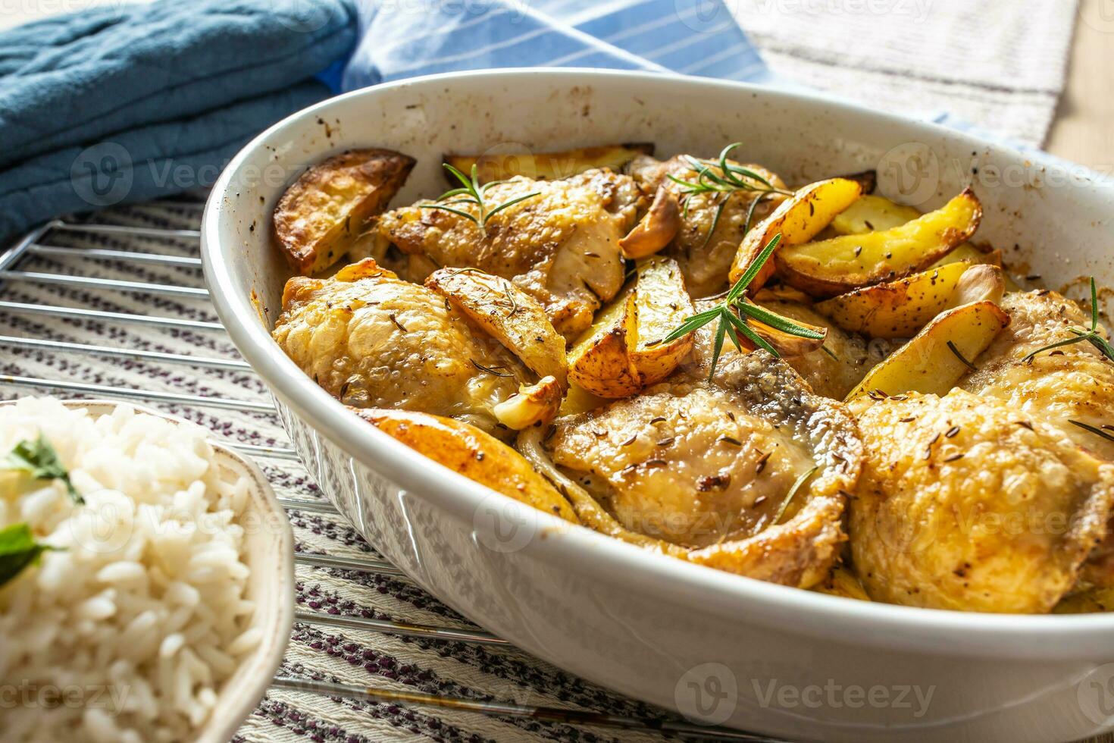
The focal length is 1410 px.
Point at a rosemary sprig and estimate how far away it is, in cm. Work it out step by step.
Location: (743, 308)
Endpoints: (661, 342), (762, 308)
Size in the image = √((762 - 661)² + (342 - 308)²) = 107 px
True size ≈ 3.5 cm
Distance from the camera = focal length × true size / size in the image = 1410 × 3.5 / 107 = 46.1 cm
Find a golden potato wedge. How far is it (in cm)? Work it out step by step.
Location: (471, 457)
Endpoints: (353, 408), (578, 519)
Size in the image = √((578 - 353)² + (519 - 408)²) = 251 px
True size ≈ 7.5 cm
Distance from the camera = focal length × true size / size in the image = 1410 × 7.5 / 251 = 42.1 cm
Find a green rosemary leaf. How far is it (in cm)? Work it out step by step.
Location: (777, 321)
Endpoints: (735, 303), (821, 339)
Size in the image = √((821 - 735)² + (339 - 303)²) = 93 px
True size ≈ 3.1 cm
Distance from the camera = focal length × true size / size in the image = 1410 × 3.1 / 93 = 47.0 cm
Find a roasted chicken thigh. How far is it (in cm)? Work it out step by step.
Location: (716, 468)
Endpoints: (519, 441), (853, 481)
Size in the image = √((853 - 519)² + (481 - 441)²) = 336 px
True size ≈ 10.3 cm
Distance from the camera = focal length × true size / size in the image = 1410 × 10.3 / 336 = 43.2 cm
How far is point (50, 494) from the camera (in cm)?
38.3
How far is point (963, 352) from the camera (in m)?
0.493
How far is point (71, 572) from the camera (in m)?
0.374
